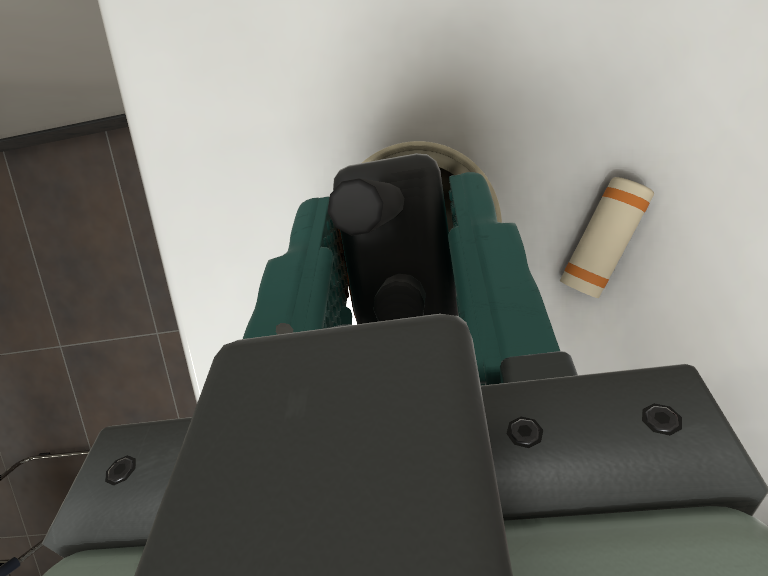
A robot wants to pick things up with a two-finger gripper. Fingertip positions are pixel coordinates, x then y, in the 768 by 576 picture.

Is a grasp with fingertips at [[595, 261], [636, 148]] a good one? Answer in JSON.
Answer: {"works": false, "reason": "finger_hits_object"}

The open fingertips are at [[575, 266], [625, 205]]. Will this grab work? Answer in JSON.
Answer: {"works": false, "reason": "too_narrow"}

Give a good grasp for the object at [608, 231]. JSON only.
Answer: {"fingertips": [[565, 222], [634, 251]]}

